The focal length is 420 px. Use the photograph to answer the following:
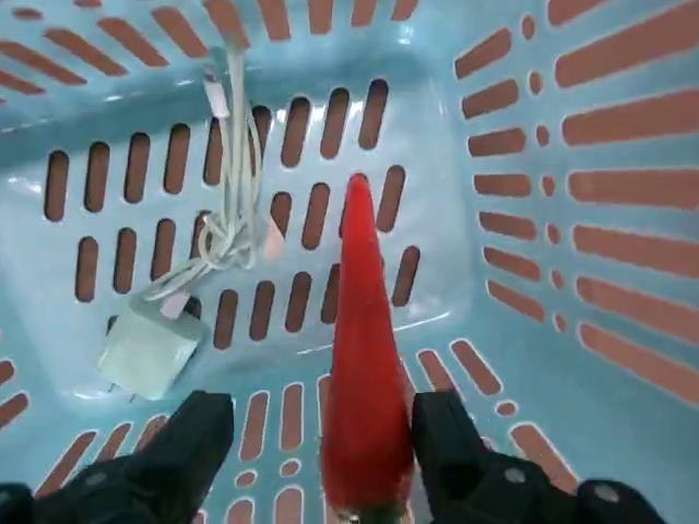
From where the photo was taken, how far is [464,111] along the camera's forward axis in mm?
214

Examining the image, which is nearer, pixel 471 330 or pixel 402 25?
pixel 402 25

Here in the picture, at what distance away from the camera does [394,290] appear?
25.5cm

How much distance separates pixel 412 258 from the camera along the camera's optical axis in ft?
0.828

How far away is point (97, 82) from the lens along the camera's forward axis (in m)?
0.198

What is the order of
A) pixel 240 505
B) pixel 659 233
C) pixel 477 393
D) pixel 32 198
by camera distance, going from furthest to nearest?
pixel 32 198 → pixel 477 393 → pixel 240 505 → pixel 659 233

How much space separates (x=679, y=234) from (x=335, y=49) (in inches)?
6.86

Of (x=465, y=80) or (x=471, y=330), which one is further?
(x=471, y=330)

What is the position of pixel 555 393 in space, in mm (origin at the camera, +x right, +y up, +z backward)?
(84, -53, -174)

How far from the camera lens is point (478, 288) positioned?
9.76 inches

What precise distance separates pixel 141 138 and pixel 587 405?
0.802 ft

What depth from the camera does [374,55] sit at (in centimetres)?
22.3

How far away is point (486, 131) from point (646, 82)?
0.090 m

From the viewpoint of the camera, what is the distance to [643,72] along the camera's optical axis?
0.366 ft

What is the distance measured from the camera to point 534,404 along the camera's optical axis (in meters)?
0.177

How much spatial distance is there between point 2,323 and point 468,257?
0.840 feet

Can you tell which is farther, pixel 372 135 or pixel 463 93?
pixel 372 135

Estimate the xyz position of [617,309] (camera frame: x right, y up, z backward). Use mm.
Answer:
(91, -15, -144)

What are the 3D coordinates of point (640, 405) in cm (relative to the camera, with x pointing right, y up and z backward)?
(9.6, -4.6, -13.9)

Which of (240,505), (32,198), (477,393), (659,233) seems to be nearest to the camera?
(659,233)

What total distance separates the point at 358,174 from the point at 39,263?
183 mm

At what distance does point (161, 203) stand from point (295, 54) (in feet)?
0.351

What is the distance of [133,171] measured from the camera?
0.227 m
